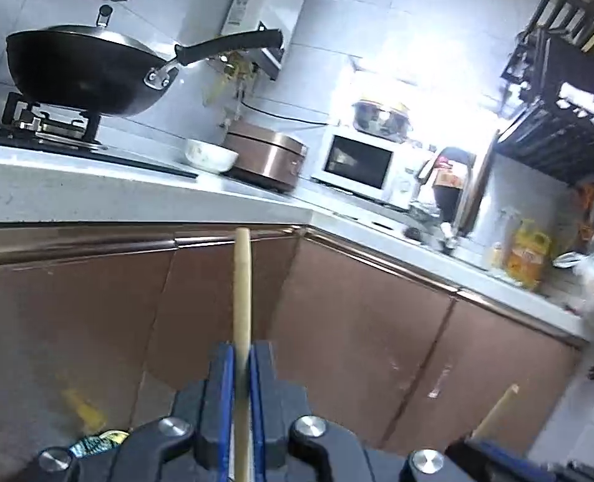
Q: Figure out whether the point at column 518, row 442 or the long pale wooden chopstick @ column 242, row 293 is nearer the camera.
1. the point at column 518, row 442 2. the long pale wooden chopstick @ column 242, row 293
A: 2
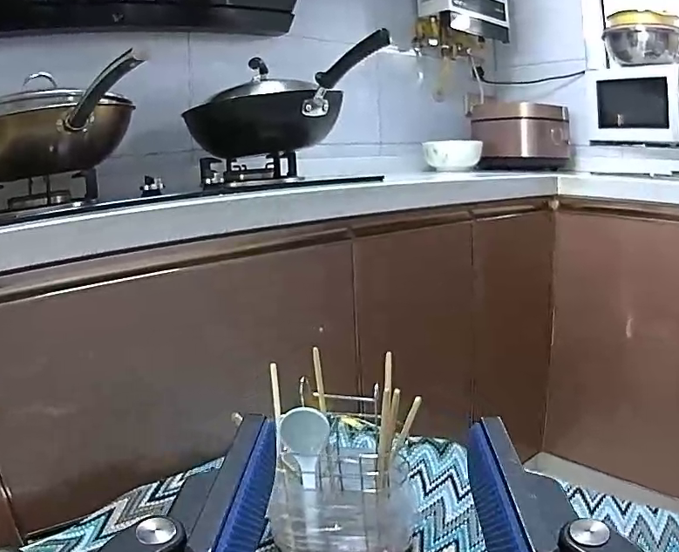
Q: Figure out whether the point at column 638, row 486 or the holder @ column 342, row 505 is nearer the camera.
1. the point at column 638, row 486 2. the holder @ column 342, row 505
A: 2
